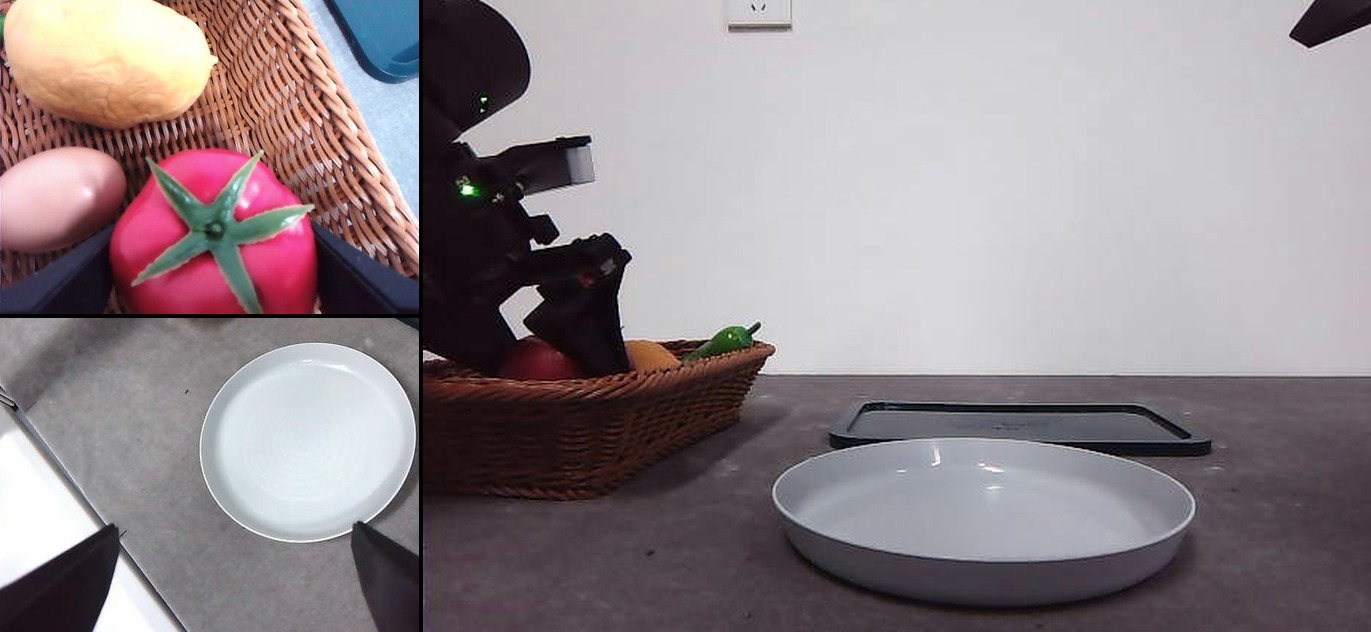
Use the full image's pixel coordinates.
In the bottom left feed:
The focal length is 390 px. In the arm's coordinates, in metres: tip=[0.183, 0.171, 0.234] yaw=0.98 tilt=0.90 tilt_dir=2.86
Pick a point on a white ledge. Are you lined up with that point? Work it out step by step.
White ledge: pixel (21, 522)
Spot straight below the gripper: (331, 599)
Offset right in the image: about -0.324 m
Offset up in the image: about 0.084 m
Image right, in the arm's axes = (cos(yaw), sin(yaw)) = (cos(0.98), sin(0.98)) = (0.557, 0.830)
Image up, in the arm's axes = (-sin(yaw), cos(yaw)) = (-0.830, 0.557)
Move = offset right * image right + offset up * image up = -0.324 * (0.557, 0.830) + 0.084 * (-0.830, 0.557) = (-0.250, -0.222) m
Goal = tip + move = (0.183, 0.171) + (-0.250, -0.222) = (-0.067, -0.051) m
Length of the move = sqrt((-0.250)^2 + (-0.222)^2) = 0.334 m
Lined up (within 0.02 m)? 0.334 >= 0.02, so no
